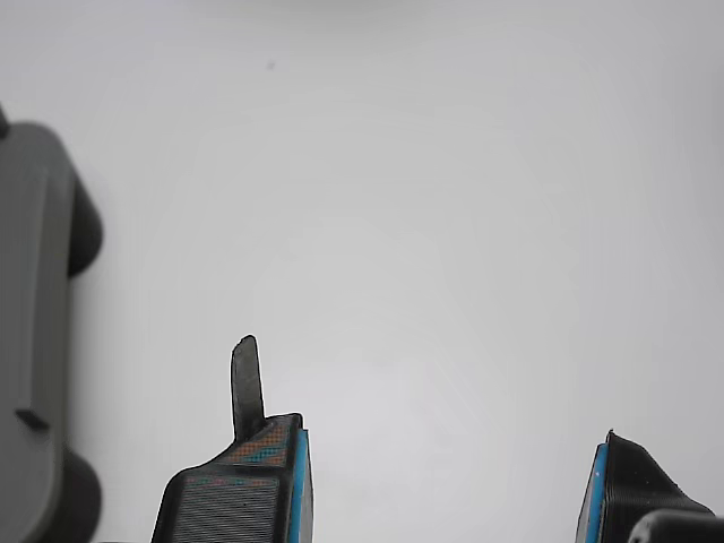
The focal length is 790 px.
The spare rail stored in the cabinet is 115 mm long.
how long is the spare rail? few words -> 115 mm long
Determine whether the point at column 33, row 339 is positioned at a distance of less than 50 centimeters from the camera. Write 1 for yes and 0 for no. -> 1
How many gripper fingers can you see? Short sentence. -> There are two gripper fingers in view.
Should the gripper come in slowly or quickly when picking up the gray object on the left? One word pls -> Slowly
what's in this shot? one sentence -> A wrist-camera view of two dark gripper fingers with blue edges over a mostly empty white surface, with part of a gray plastic-looking object at the left edge.
